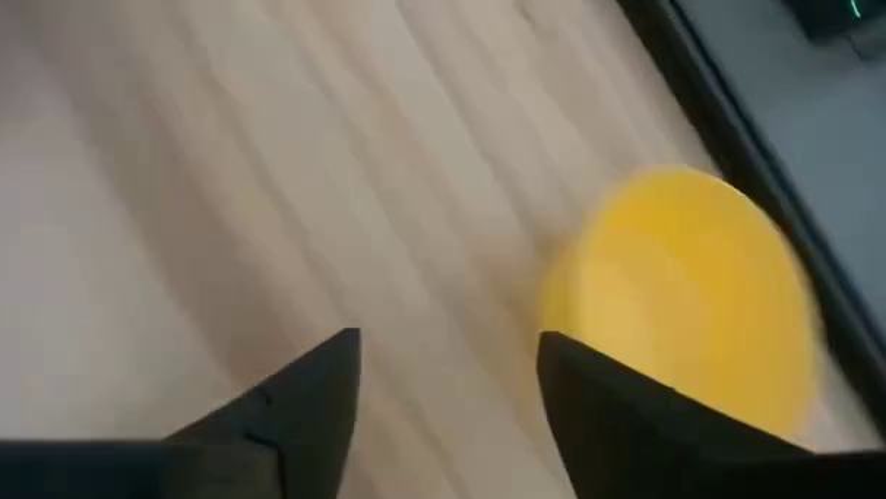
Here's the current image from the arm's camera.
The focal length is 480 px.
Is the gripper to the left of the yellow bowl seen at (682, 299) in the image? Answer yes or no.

yes

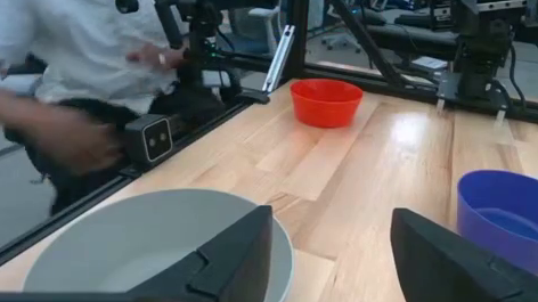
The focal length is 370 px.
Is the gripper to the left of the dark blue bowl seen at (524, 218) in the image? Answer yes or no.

yes

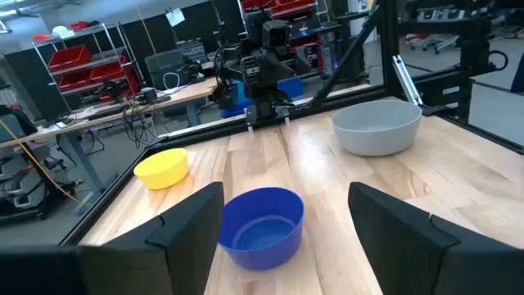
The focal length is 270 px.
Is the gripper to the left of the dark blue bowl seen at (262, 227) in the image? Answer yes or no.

no

